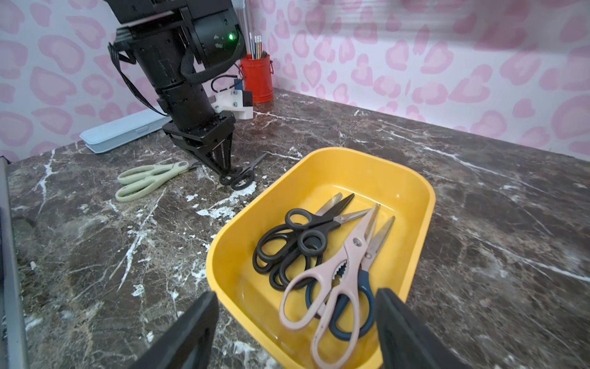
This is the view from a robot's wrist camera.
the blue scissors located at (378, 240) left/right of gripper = right
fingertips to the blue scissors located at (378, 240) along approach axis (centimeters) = 13.9
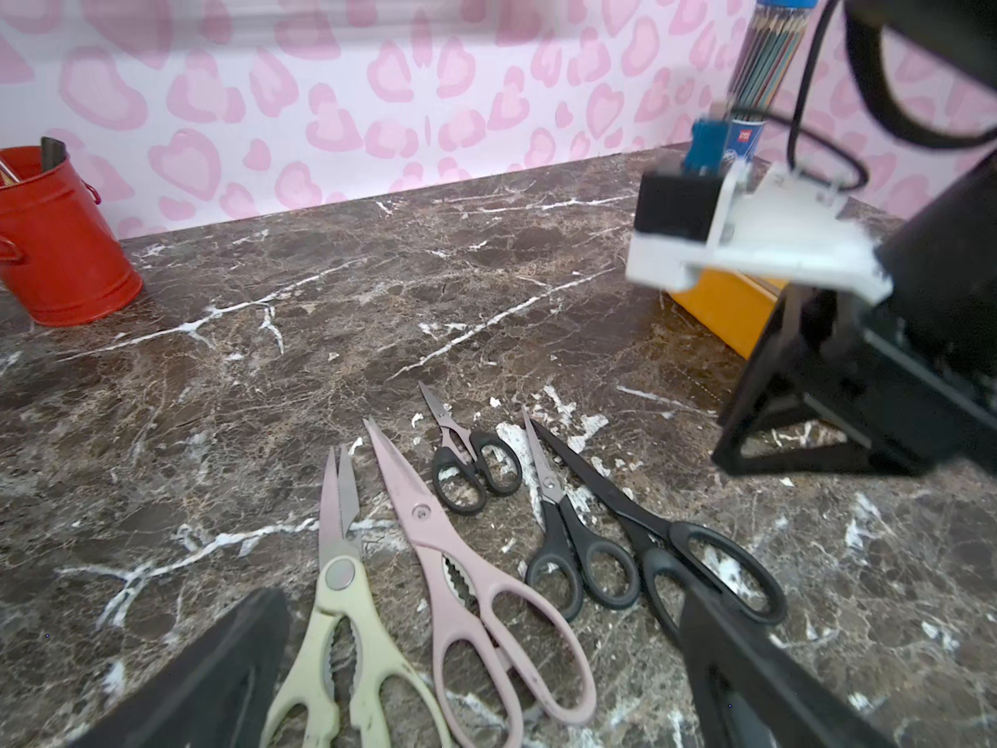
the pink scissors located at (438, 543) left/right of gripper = left
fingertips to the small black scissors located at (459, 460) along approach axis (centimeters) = 16.6
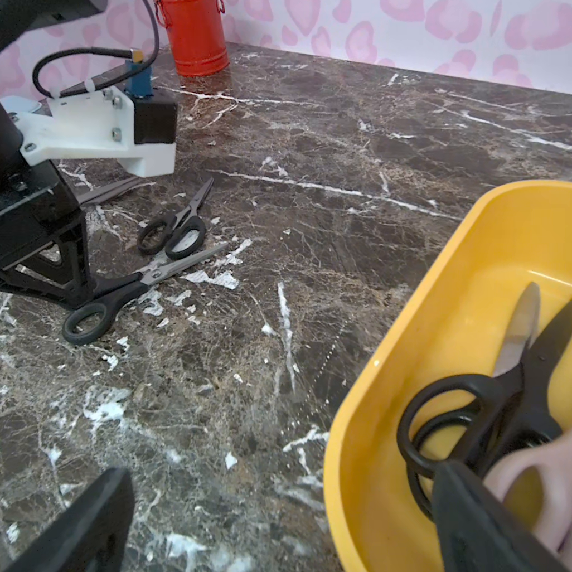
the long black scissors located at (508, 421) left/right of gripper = right
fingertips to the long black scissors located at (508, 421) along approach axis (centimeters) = 7.0
